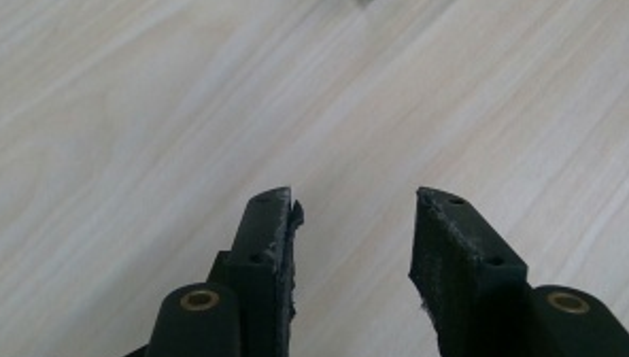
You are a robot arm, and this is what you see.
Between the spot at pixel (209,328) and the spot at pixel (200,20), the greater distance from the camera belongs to the spot at pixel (200,20).
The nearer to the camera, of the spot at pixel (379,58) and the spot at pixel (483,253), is the spot at pixel (483,253).
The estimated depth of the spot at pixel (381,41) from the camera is 187 mm.
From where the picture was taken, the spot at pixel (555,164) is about 178 mm away.
